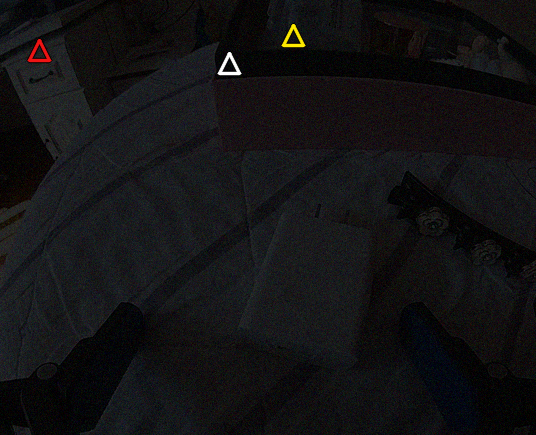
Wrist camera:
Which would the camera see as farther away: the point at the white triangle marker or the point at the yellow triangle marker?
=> The point at the yellow triangle marker
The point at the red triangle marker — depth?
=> ~25 in
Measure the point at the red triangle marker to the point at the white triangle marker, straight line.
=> ~37 in
